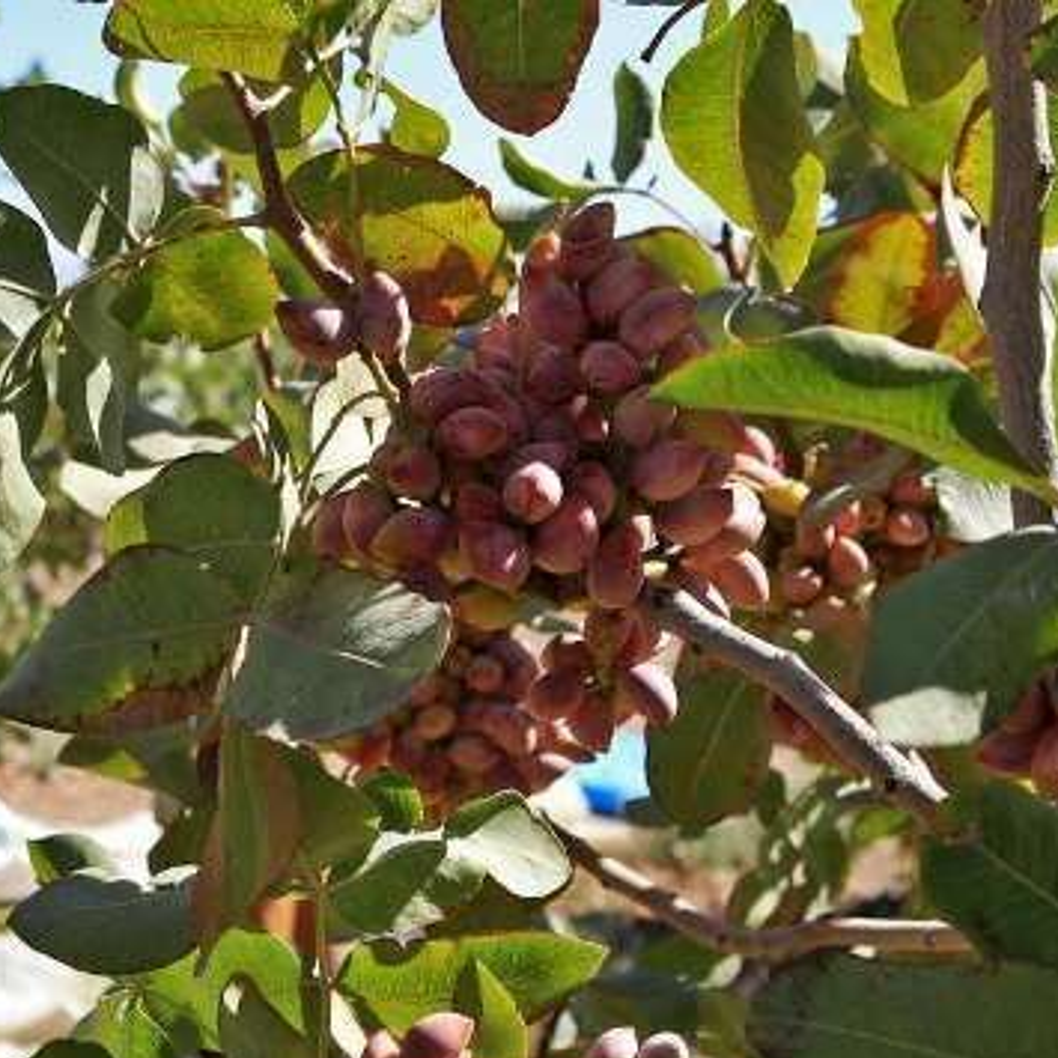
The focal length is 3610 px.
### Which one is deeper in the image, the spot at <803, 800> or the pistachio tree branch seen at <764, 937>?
The spot at <803, 800>.

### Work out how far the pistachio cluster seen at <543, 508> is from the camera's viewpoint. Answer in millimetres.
939 mm.

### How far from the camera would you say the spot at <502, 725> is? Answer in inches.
40.5 in.

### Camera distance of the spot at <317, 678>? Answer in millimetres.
918 mm.

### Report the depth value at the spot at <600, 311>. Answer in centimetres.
96.7 cm.

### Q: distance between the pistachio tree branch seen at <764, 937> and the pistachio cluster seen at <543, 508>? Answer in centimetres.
17.4 cm.

